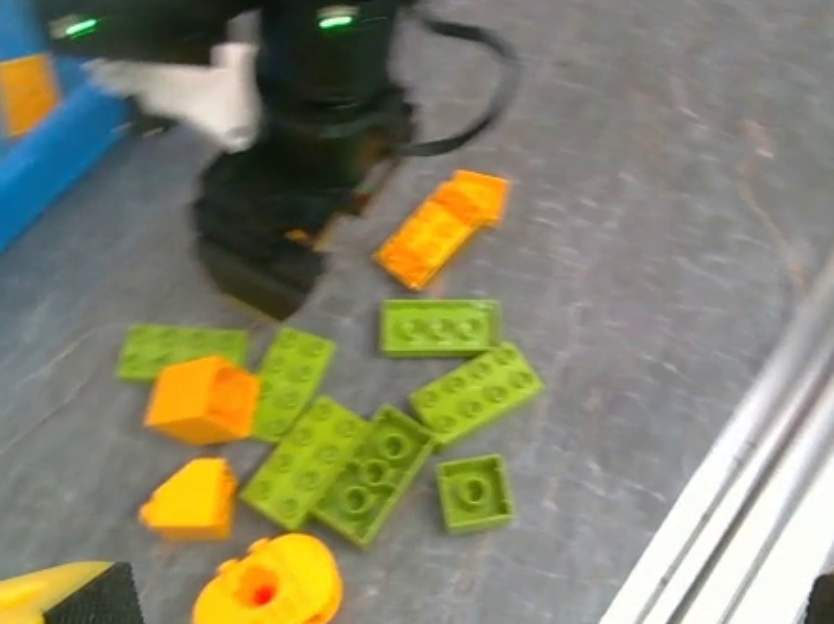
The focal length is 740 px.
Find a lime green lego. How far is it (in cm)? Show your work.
Location: (372, 481)
Endpoints: (338, 532), (412, 420)
Size in pixels = sqrt((412 - 338)^2 + (532 - 420)^2) = 134 px
Actual size: about 6.6 cm
Distance = focal length * actual size / size in pixels = 740 * 6.6 / 134 = 36.4 cm
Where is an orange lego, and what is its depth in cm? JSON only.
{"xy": [268, 598], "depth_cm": 31.9}
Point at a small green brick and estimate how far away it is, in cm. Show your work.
Location: (155, 347)
Endpoints: (121, 353), (246, 353)
Size in pixels = 246 - 121 = 125 px
Actual size: about 6.6 cm
Distance = focal length * actual size / size in pixels = 740 * 6.6 / 125 = 39.1 cm
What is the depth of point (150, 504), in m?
0.339
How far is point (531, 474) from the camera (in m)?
0.388
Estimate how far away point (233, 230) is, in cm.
33.4
